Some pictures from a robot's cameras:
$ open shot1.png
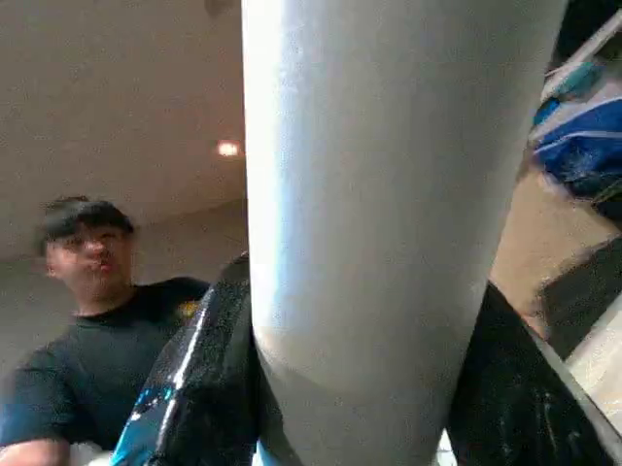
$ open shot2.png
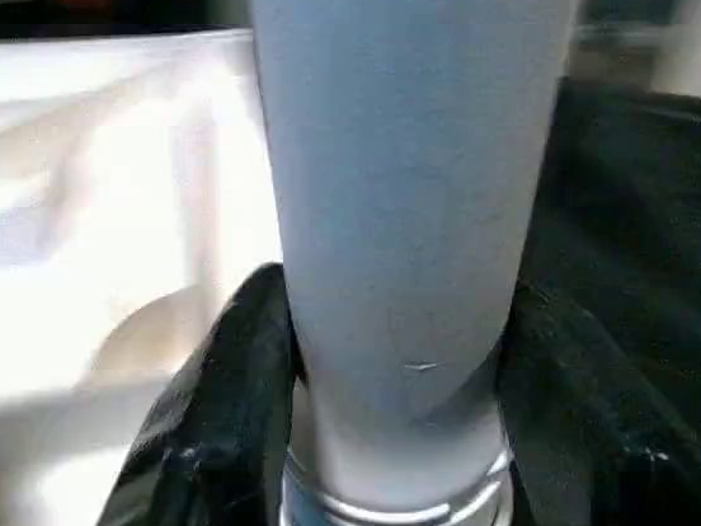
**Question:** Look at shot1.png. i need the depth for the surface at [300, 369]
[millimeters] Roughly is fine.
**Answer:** I'd say 65mm.

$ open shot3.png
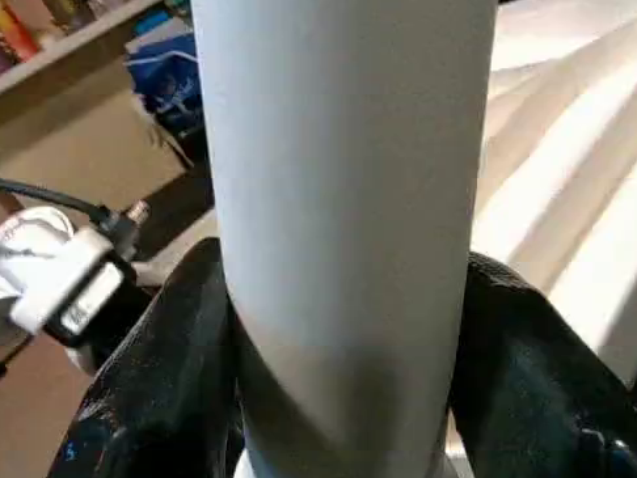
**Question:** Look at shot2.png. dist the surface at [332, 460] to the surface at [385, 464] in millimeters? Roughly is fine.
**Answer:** About 9mm apart.

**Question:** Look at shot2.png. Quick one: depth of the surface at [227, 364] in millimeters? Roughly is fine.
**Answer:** Estimated at 60mm.

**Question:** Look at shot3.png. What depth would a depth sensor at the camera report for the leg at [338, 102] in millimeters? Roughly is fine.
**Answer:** I'd estimate 51mm.

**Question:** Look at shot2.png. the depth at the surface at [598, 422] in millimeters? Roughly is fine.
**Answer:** Maybe 54mm.

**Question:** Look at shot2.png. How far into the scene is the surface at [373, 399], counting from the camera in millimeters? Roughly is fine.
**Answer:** About 70mm.

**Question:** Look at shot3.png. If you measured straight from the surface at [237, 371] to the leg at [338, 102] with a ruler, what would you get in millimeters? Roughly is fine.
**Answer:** That's roughly 43mm.

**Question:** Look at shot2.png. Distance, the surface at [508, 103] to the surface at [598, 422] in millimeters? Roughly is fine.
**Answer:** About 35mm apart.

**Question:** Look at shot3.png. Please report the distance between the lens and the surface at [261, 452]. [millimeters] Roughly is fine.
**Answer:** Its depth is about 79mm.

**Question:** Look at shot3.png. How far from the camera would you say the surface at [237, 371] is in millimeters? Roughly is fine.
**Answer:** It's about 76mm away.

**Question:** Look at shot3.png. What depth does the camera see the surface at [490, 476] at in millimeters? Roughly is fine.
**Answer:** That's 69mm.

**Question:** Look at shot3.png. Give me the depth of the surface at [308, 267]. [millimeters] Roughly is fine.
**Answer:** Close to 60mm.

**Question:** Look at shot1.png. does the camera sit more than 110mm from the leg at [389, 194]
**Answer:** nope

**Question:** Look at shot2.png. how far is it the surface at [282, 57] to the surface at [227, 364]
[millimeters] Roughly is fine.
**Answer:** Roughly 36mm in a straight line.

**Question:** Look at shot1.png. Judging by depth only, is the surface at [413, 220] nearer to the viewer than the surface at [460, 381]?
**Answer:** yep

